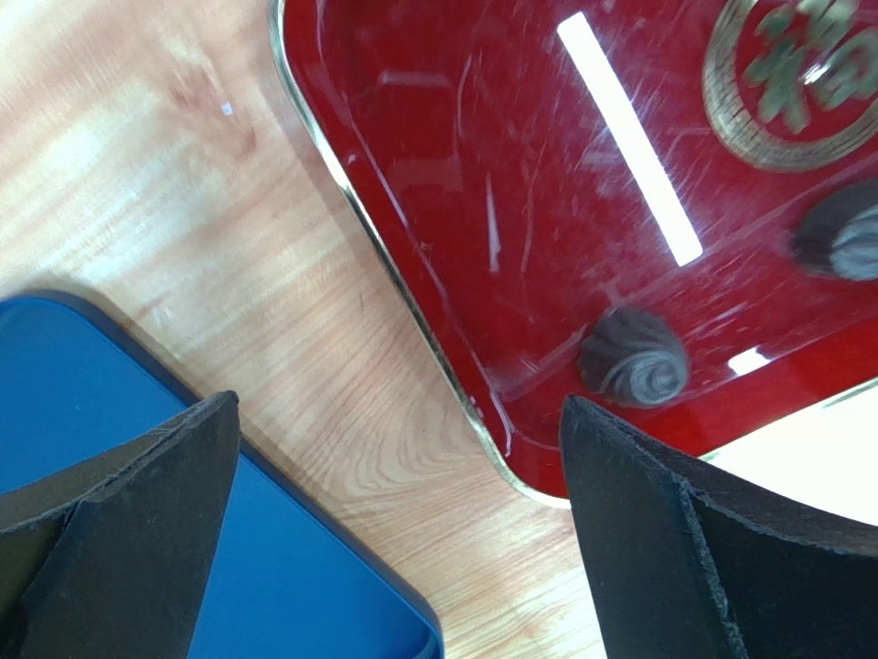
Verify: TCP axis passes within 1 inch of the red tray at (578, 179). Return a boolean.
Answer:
False
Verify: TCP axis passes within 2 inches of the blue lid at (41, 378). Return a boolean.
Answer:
False
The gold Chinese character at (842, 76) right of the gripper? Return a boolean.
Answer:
True
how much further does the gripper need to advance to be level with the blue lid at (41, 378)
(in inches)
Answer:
Estimated 0.9 inches.
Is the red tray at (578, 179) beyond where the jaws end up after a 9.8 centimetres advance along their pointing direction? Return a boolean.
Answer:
False
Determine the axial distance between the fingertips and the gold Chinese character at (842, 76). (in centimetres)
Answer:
Estimated 6.9 centimetres.
